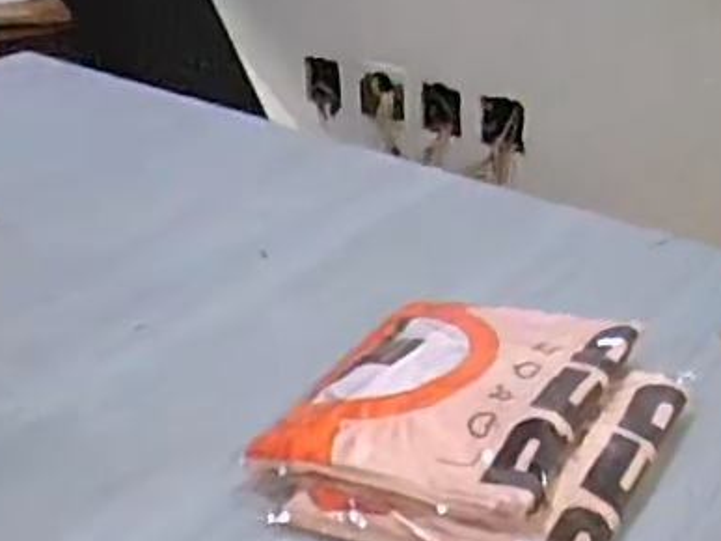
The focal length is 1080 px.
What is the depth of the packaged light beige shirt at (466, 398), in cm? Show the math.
Opposite edges: (246, 454), (638, 327)
True span: about 27.2 cm
Apparent span = sqrt((638 - 246)^2 + (454 - 327)^2) = 412 px
Distance from the camera = focal length * true span / apparent span = 1080 * 27.2 / 412 = 71.3 cm
